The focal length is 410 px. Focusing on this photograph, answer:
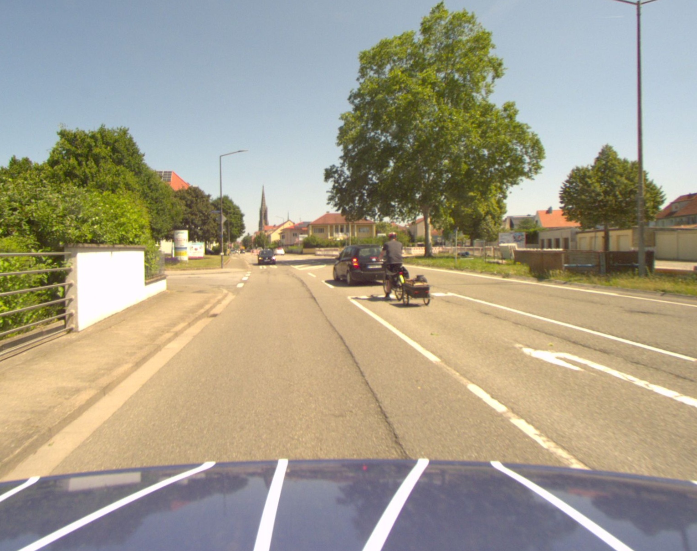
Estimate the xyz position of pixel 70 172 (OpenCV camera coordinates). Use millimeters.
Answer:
(-19953, -7271, 26499)

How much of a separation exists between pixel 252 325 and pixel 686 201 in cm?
9343

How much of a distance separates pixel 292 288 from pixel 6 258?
11.4 metres

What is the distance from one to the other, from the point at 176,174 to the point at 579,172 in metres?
62.1

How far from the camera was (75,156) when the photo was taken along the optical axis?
89.2 feet

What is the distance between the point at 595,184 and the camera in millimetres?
31827

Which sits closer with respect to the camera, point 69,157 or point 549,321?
point 549,321

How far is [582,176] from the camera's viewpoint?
34.2m

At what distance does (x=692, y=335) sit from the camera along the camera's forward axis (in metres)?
8.02

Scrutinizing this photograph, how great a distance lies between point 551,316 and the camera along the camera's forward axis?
9654 mm

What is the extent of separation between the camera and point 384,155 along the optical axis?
121ft

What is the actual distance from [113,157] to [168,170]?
137ft

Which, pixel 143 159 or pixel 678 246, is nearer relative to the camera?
pixel 143 159

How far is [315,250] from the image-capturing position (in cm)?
7603

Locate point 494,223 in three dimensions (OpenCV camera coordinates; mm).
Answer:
(20174, -7562, 63106)

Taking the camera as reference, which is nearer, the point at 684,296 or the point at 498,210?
the point at 684,296

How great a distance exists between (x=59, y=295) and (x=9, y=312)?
125 cm

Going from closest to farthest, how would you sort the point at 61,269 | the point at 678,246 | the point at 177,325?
1. the point at 61,269
2. the point at 177,325
3. the point at 678,246

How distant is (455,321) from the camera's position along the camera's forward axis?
30.6 ft

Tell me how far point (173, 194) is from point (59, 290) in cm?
4042

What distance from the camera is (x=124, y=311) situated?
928 centimetres

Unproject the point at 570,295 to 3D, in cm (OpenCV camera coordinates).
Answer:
(637, 54, 1356)

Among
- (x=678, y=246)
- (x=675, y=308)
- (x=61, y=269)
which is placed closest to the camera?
(x=61, y=269)
